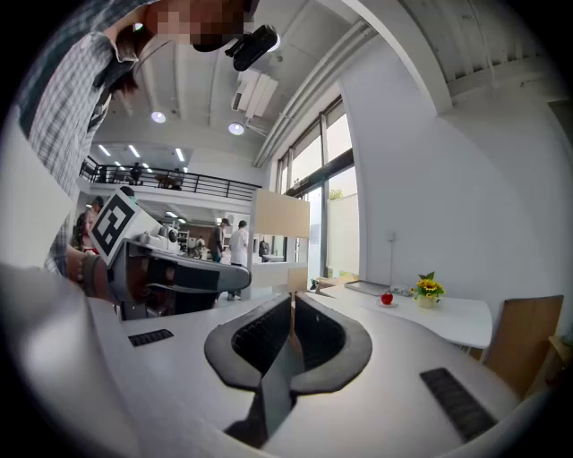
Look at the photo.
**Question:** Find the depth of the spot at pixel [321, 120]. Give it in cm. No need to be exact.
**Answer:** 292 cm

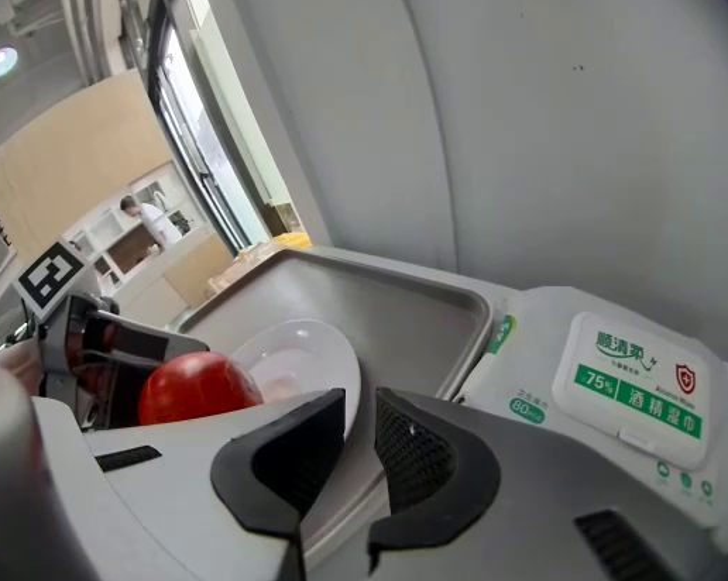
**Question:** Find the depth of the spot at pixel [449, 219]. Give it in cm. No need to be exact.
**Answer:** 30 cm

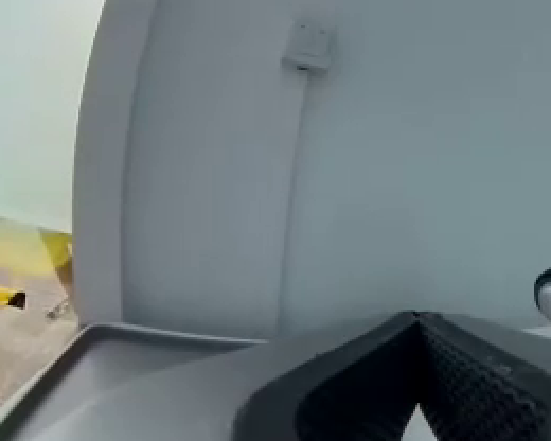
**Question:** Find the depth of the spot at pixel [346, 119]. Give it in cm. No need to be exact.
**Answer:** 56 cm

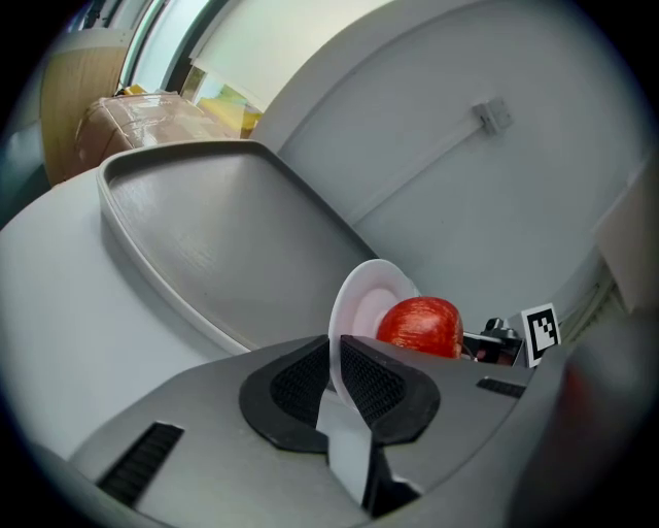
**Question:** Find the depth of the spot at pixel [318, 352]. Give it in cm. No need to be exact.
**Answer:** 9 cm

